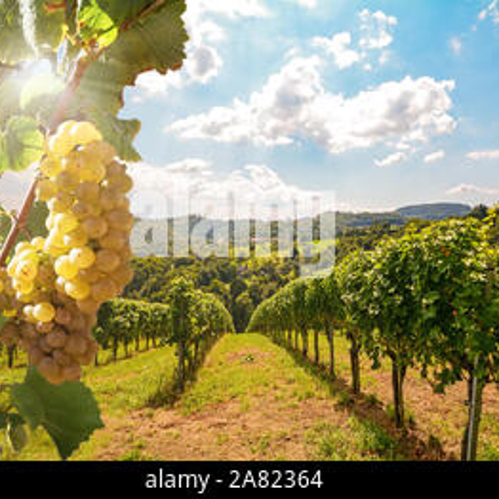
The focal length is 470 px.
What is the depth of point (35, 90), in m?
0.362
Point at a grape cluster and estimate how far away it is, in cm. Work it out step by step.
Position in the image: (48, 317)
Edges: (21, 242), (71, 379)
Size in pixels = √((71 - 21)² + (379 - 242)²) = 146 px
Actual size ≈ 9.7 cm
Distance from the camera = focal length × actual size / size in pixels = 470 × 9.7 / 146 = 31.2 cm
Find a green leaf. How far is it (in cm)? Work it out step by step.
Position in the image: (58, 410)
Edges: (12, 385), (92, 431)
Size in pixels = √((92 - 12)² + (431 - 385)²) = 92 px
Actual size ≈ 8.8 cm
Distance from the camera = focal length × actual size / size in pixels = 470 × 8.8 / 92 = 45.0 cm
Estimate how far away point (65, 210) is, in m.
0.299
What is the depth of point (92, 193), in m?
0.290
